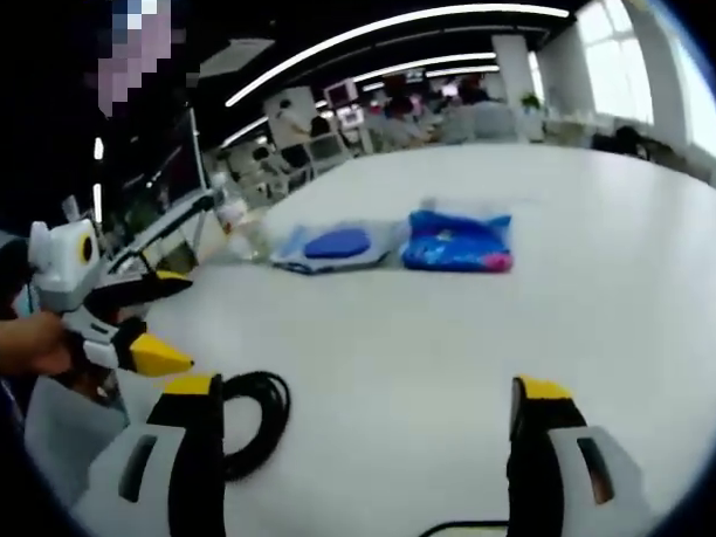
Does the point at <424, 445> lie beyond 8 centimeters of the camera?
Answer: yes
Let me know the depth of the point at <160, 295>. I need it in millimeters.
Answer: 215 millimeters
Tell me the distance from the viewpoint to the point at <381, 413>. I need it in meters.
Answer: 0.158 meters
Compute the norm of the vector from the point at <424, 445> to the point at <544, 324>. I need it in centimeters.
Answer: 14.3 centimeters
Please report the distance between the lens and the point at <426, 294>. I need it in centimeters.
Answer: 24.8 centimeters
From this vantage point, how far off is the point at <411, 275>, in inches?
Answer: 11.1 inches
